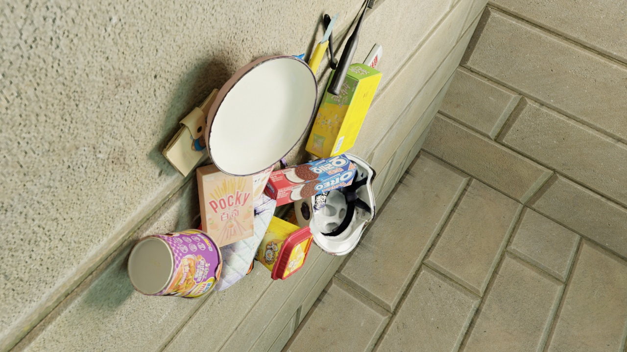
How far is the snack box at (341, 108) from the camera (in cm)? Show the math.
Edge pixels: (361, 63), (322, 158)
Physical span parallel to the image plane ≈ 24.2 cm
Span in the image = √((361 − 322)² + (158 − 63)²) = 103 px
Focal length ≈ 450 px
Depth = focal length × physical span ÷ span in the image = 450 × 24.2 ÷ 103 = 105.7 cm
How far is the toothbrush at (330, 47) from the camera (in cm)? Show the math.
Edge pixels: (326, 13), (334, 69)
Physical span parallel to the image plane ≈ 10.8 cm
Span in the image = √((334 − 326)² + (69 − 13)²) = 57 px
Depth = focal length × physical span ÷ span in the image = 450 × 10.8 ÷ 57 = 85.3 cm
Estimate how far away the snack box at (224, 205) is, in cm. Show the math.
Edge pixels: (217, 168), (218, 246)
Physical span parallel to the image plane ≈ 12.8 cm
Span in the image = √((218 − 217)² + (246 − 168)²) = 78 px
Depth = focal length × physical span ÷ span in the image = 450 × 12.8 ÷ 78 = 73.8 cm
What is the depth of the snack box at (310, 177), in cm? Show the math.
Edge pixels: (264, 192), (355, 166)
Physical span parallel to the image plane ≈ 21.0 cm
Span in the image = √((355 − 264)² + (192 − 166)²) = 95 px
Depth = focal length × physical span ÷ span in the image = 450 × 21.0 ÷ 95 = 99.5 cm
